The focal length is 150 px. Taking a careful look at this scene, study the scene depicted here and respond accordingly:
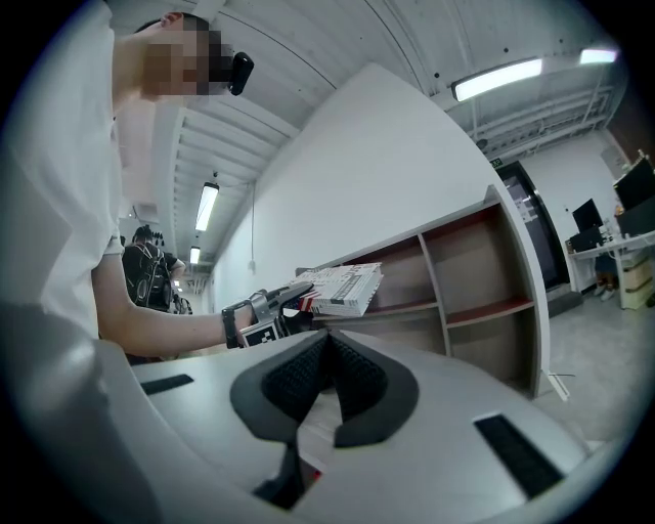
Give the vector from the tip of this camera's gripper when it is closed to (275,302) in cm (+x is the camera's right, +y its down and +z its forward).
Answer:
(-9.6, 3.3, 18.0)

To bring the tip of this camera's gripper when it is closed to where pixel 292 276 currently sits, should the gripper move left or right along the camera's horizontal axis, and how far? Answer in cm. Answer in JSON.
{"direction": "left", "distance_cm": 25.8}

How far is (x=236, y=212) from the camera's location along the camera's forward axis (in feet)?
8.45

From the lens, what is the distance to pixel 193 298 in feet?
15.38

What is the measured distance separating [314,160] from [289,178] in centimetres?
34.9

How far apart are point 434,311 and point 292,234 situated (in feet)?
3.33

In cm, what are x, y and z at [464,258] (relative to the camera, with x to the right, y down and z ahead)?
(46.5, 0.1, 43.3)

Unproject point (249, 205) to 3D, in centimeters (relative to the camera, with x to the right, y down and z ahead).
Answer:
(-115.6, -77.0, 204.5)

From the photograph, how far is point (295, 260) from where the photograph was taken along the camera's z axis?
3.589 ft

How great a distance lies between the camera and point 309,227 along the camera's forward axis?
1018 mm

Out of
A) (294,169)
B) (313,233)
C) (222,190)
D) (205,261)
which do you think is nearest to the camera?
(313,233)

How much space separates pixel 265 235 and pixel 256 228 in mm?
328

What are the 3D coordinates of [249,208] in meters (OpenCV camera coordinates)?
(-1.144, -0.718, 2.031)

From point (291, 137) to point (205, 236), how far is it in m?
3.19

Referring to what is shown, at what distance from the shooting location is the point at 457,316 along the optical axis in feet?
1.23

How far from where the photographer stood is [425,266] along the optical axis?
0.52 meters

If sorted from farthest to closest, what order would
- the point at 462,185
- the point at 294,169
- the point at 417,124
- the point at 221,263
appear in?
the point at 221,263, the point at 294,169, the point at 417,124, the point at 462,185

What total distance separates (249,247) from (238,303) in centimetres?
177.7

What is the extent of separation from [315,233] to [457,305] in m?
0.82

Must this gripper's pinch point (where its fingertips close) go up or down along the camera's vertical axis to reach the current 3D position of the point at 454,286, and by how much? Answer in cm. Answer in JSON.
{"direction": "down", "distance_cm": 4.4}

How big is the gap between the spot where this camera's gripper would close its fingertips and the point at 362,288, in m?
0.17

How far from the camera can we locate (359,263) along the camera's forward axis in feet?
2.23

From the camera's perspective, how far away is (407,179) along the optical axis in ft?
1.97

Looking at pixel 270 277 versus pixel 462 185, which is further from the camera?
pixel 270 277

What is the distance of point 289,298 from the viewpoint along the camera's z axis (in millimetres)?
302

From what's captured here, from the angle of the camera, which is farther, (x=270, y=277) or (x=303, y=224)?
(x=270, y=277)

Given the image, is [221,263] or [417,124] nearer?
[417,124]
